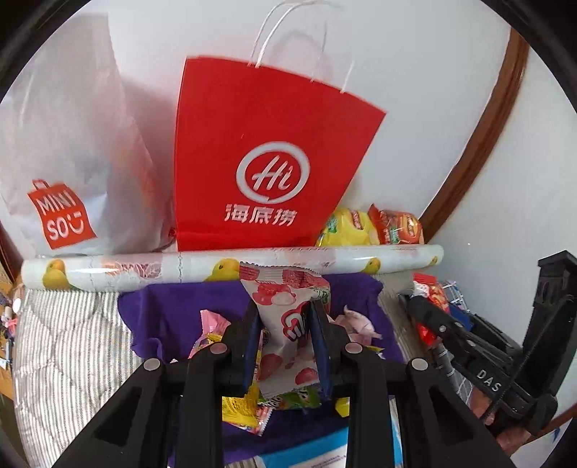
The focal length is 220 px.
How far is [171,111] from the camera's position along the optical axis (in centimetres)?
24.5

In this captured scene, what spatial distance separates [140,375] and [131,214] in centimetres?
22.6

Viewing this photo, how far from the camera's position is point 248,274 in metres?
0.122

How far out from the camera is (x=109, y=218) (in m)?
0.189

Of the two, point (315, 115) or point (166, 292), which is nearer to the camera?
point (315, 115)

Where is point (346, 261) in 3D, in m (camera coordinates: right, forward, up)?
(0.099, 0.343, -0.019)

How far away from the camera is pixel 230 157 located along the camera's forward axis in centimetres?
21.5

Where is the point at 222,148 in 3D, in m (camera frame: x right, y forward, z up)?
(-0.063, 0.203, 0.104)

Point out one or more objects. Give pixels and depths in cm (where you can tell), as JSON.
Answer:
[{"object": "purple towel", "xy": [173, 310], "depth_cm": 24.1}, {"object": "pink-and-white strawberry snack packet", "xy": [285, 310], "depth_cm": 10.7}, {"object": "white MINISO plastic bag", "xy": [69, 162]}, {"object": "red paper bag", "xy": [267, 169], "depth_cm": 23.7}, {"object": "long patterned roll", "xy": [144, 270], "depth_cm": 22.3}]

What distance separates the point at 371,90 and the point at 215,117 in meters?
0.297

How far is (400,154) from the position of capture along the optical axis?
1.395ft

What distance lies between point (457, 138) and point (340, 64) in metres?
0.418

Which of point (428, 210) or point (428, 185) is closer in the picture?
point (428, 185)

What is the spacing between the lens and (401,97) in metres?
0.311

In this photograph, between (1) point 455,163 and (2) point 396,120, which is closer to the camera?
(2) point 396,120

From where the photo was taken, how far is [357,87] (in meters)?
0.289

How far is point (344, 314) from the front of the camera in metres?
0.314

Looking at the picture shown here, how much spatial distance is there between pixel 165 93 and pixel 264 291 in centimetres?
31.2
